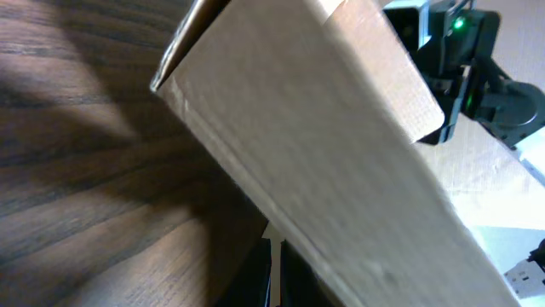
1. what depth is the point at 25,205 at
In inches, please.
Its depth is about 2.5 in.
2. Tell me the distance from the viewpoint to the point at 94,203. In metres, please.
The camera is 0.080 m from the point at 94,203.
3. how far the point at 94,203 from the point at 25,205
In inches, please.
They're about 0.7 in apart.
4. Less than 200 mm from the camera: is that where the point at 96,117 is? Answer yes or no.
Yes.
